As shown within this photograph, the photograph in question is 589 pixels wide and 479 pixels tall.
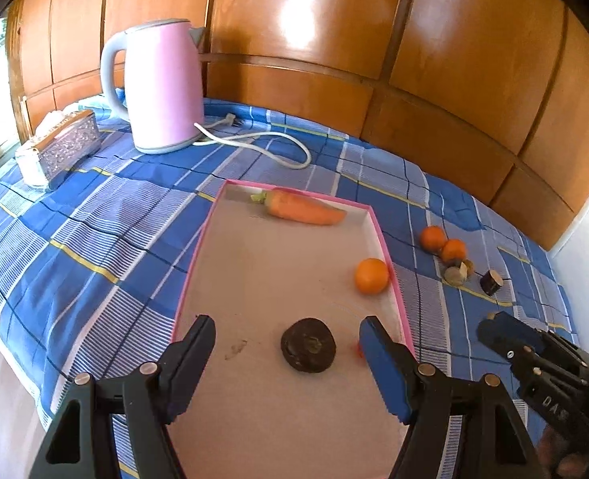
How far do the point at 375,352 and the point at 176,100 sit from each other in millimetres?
430

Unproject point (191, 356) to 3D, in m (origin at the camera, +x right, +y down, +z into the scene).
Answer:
(-0.038, 0.043, 0.077)

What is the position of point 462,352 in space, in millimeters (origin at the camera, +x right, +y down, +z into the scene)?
(196, 126, 212)

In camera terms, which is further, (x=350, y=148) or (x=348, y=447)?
(x=350, y=148)

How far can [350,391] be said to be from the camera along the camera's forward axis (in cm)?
17.0

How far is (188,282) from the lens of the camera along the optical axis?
0.592ft

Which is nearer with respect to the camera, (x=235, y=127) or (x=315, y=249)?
(x=315, y=249)

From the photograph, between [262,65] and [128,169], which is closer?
[128,169]

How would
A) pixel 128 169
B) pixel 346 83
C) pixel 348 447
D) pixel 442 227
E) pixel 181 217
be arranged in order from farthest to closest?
pixel 346 83 → pixel 442 227 → pixel 128 169 → pixel 181 217 → pixel 348 447

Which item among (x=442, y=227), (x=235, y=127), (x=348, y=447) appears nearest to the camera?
(x=348, y=447)

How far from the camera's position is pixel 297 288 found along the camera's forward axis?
232 millimetres

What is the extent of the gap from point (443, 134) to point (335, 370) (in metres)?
0.52

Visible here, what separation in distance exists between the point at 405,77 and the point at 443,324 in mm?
448

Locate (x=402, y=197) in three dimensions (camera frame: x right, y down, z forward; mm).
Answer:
(190, -75, 401)

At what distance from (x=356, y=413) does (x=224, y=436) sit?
10.4 cm

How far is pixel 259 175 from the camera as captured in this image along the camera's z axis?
14.21 inches

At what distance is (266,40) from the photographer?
0.38 meters

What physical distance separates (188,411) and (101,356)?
0.09 metres

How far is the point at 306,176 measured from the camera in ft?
1.24

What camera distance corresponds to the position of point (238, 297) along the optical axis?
21.1cm

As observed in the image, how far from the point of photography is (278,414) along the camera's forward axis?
14.8 centimetres

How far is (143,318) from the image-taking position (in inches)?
7.14

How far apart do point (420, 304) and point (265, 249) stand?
0.19 m
